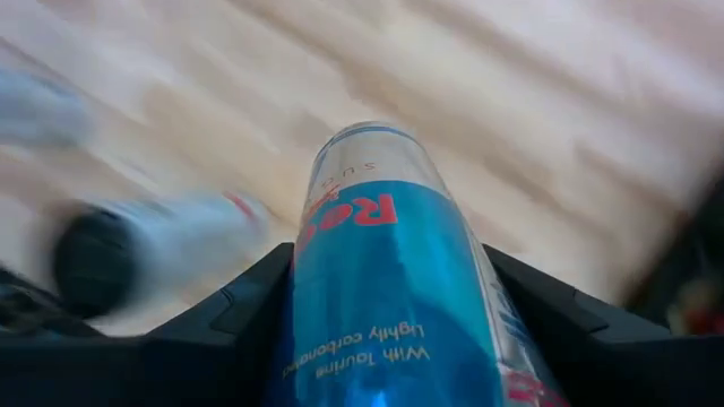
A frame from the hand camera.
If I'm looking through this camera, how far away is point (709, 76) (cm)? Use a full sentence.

From the look of it, point (709, 76) is 26.5cm from the camera.

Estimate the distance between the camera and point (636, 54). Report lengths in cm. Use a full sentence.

In camera coordinates, point (636, 54) has a depth of 27.1cm.

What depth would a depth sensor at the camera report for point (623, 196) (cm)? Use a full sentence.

Point (623, 196) lies at roughly 27.9cm from the camera.

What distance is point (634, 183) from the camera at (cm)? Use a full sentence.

Point (634, 183) lies at roughly 27.7cm from the camera.

